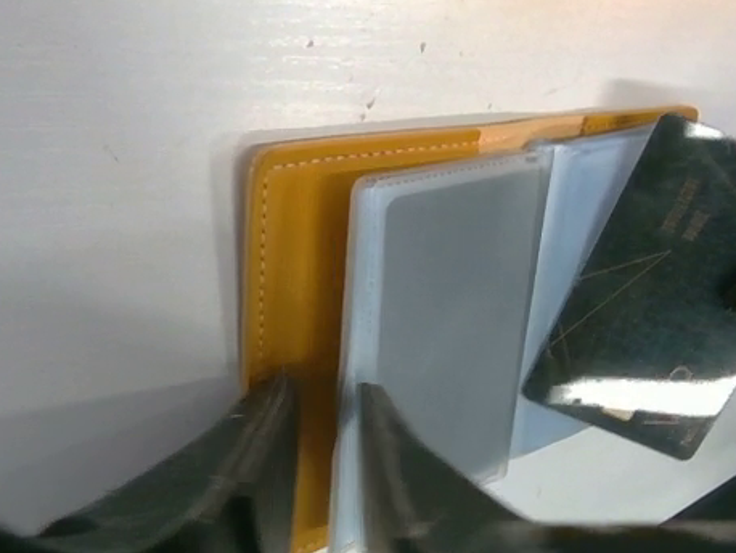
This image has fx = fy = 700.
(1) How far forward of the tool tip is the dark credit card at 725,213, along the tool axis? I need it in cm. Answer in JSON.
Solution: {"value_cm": 5.6}
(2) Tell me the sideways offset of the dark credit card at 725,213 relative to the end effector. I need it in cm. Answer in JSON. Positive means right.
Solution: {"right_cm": 10.4}
